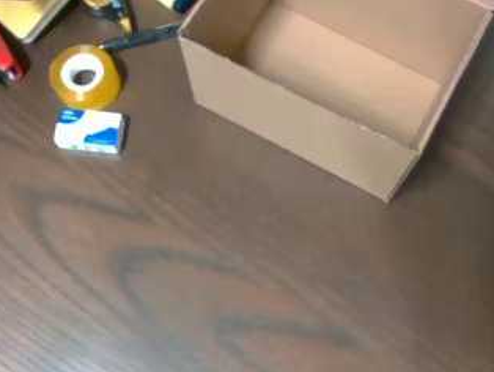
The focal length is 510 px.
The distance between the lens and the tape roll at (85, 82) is 44.8 centimetres.
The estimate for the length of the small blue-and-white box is 5.7 centimetres.
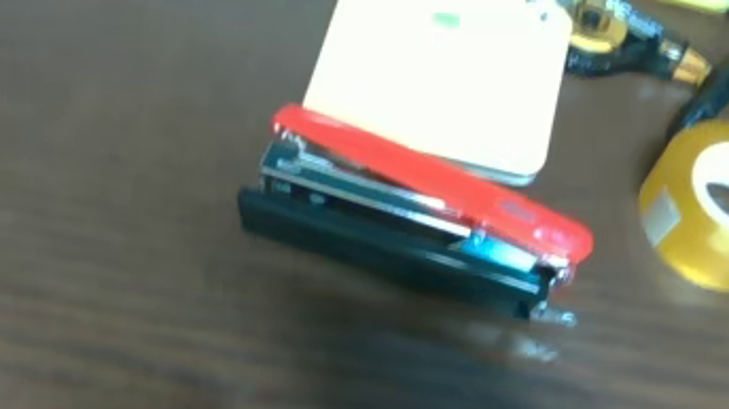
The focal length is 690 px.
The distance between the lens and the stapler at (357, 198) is 20.0 centimetres.
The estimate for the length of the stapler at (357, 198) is 9.6 centimetres.
